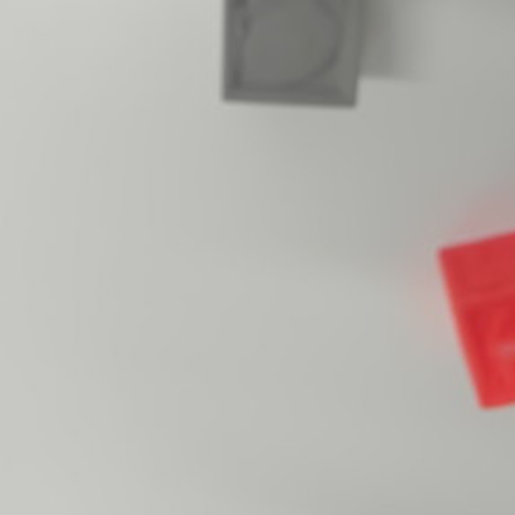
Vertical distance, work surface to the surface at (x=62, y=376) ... 0.0 inches
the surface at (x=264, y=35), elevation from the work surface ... 2.0 inches
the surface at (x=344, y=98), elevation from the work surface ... 2.0 inches
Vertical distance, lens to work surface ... 15.7 inches
